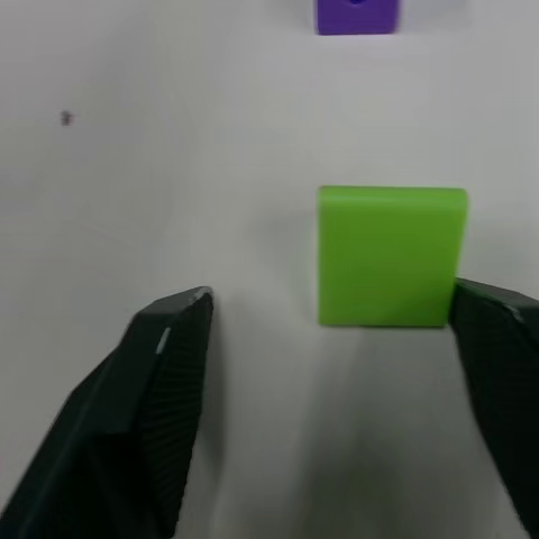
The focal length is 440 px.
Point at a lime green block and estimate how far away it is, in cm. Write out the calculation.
Location: (391, 256)
Edge pixels: (318, 257), (459, 257)
Apparent span = 459 - 318 = 141 px
True span ≈ 3.0 cm
Depth = focal length × true span / apparent span = 440 × 3.0 / 141 = 9.4 cm
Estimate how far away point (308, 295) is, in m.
0.101
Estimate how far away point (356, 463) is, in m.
0.085
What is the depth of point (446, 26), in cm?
14.8
